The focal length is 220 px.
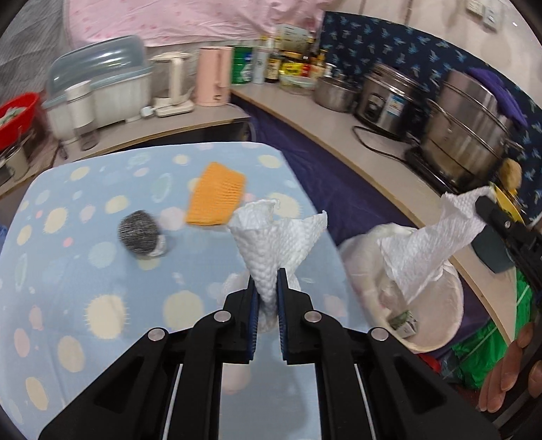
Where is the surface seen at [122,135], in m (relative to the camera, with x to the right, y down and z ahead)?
(-0.458, -0.261, 0.515)

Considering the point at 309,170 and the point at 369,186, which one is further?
the point at 309,170

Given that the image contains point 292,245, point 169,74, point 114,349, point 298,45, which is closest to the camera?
point 292,245

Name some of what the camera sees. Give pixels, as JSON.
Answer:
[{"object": "spotted blue bench", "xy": [74, 271]}]

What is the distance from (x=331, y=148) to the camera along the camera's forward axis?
519 millimetres

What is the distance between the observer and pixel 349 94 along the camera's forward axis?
704 millimetres

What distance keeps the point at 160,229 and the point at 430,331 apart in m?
0.53

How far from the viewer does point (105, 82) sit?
399mm

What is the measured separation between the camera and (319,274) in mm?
310

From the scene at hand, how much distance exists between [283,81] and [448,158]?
0.73m

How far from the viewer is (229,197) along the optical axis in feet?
1.14

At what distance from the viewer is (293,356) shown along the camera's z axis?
2.46 inches

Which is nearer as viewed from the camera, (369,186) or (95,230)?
(95,230)

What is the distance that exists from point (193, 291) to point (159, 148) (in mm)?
343

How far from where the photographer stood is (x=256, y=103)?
68.3 centimetres

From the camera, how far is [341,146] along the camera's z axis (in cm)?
53.5

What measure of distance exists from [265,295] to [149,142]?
642mm

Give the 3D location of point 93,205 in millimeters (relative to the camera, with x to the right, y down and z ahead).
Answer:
(-321, -26, 295)
